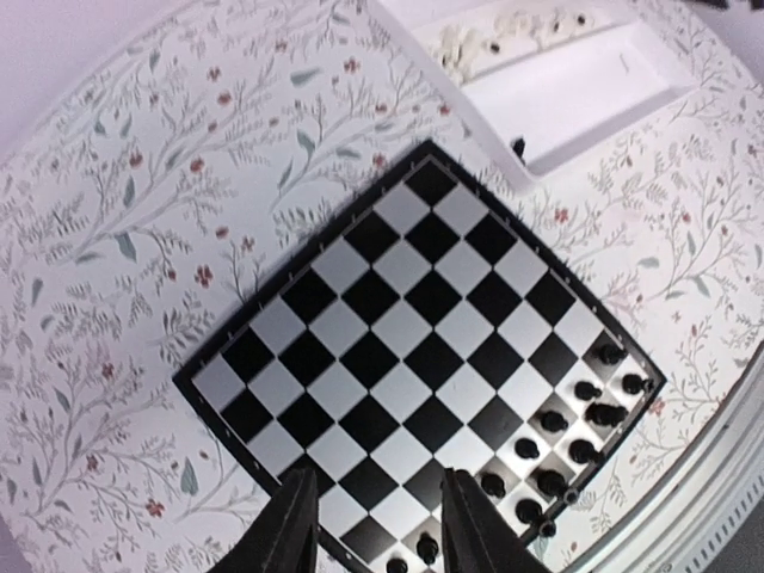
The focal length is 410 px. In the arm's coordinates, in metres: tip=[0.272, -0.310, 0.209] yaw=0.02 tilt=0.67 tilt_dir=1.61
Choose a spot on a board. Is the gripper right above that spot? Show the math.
Board: at (410, 346)
Where the gripper would land: (384, 415)
Offset right in the image ≈ 0.018 m
Offset up in the image ≈ 0.048 m
Image right, in the arm's axes = (cos(yaw), sin(yaw)) = (cos(0.02), sin(0.02)) = (1.000, 0.020)
Image up, in the arm's axes = (-sin(yaw), cos(yaw)) = (-0.020, 1.000)
Move = offset right · image right + offset up · image up = 0.018 · (1.000, 0.020) + 0.048 · (-0.020, 1.000) = (0.017, 0.048) m
Goal = tip + move = (0.272, -0.310) + (0.017, 0.048) = (0.289, -0.262) m
Length of the move = √(0.017² + 0.048²) = 0.051 m
Lined up (within 0.02 m)? 0.051 ≥ 0.02, so no
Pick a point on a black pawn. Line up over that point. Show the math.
Black pawn: at (527, 448)
Where the gripper would land: (384, 415)
Offset right in the image ≈ 0.101 m
Offset up in the image ≈ -0.028 m
Image right, in the arm's axes = (cos(yaw), sin(yaw)) = (cos(0.02), sin(0.02)) = (1.000, 0.020)
Image up, in the arm's axes = (-sin(yaw), cos(yaw)) = (-0.020, 1.000)
Move = offset right · image right + offset up · image up = 0.101 · (1.000, 0.020) + (-0.028) · (-0.020, 1.000) = (0.102, -0.026) m
Goal = tip + move = (0.272, -0.310) + (0.102, -0.026) = (0.374, -0.336) m
Length of the move = √(0.102² + (-0.026)²) = 0.105 m
Lined up before the move (within 0.02 m)? 0.105 ≥ 0.02, so no
